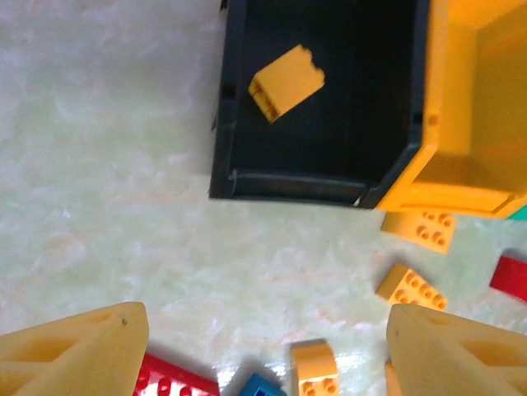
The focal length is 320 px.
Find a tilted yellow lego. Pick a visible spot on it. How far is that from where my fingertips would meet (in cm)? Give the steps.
Where the fingertips would meet: pixel (267, 299), depth ≈ 9.5 cm
Tilted yellow lego: pixel (286, 82), depth ≈ 21.5 cm
Forward = object depth - fingertip depth = 21.5 - 9.5 = 12.0 cm
Right of the fingertips ≈ 1.4 cm
Down from the fingertips ≈ -10.7 cm
Distance = √(forward² + right² + down²) = √(12.0² + 1.4² + (-10.7)²) = 16.1 cm
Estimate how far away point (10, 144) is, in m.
0.211
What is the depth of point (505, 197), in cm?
24.5
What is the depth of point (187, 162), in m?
0.237
